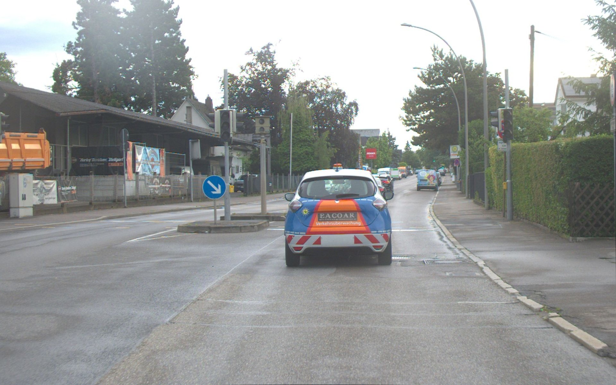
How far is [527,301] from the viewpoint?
12615 mm

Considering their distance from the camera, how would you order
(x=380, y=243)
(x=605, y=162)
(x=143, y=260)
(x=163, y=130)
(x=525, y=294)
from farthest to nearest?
(x=163, y=130), (x=605, y=162), (x=143, y=260), (x=380, y=243), (x=525, y=294)

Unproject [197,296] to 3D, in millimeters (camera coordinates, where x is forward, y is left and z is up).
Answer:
(12945, 1279, -1265)

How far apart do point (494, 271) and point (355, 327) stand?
5.98 metres

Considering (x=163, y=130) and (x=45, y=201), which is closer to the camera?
(x=45, y=201)

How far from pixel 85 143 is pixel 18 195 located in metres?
19.2

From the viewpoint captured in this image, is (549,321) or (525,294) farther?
(525,294)

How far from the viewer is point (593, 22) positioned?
30.6 meters

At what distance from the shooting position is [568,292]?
1315 cm

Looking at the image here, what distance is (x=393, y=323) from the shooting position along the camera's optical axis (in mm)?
10891

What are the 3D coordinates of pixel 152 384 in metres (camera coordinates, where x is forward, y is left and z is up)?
(7.73, 1.08, -1.37)

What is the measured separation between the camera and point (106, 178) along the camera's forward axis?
165 ft

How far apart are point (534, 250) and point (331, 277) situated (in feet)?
18.4

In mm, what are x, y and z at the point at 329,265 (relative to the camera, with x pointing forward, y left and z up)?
(16806, -362, -1169)

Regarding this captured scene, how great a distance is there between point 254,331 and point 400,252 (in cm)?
953

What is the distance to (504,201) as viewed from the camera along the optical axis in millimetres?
37922

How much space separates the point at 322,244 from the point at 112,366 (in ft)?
27.0

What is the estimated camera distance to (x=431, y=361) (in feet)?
29.1

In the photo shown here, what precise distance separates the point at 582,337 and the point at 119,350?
4.13 m

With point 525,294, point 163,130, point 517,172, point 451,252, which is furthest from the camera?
point 163,130

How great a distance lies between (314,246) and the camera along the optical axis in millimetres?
16601

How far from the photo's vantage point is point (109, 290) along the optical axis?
539 inches

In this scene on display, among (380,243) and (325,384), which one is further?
(380,243)
